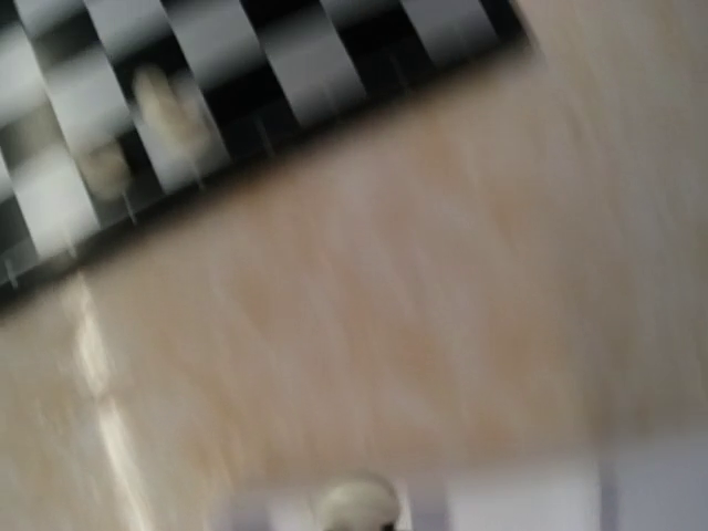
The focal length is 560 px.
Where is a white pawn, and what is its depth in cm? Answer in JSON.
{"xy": [180, 126], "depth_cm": 22.9}
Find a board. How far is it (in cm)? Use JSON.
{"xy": [273, 71], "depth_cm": 23.0}
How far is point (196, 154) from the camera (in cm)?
22.9
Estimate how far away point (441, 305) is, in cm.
24.5
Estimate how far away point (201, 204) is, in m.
0.244
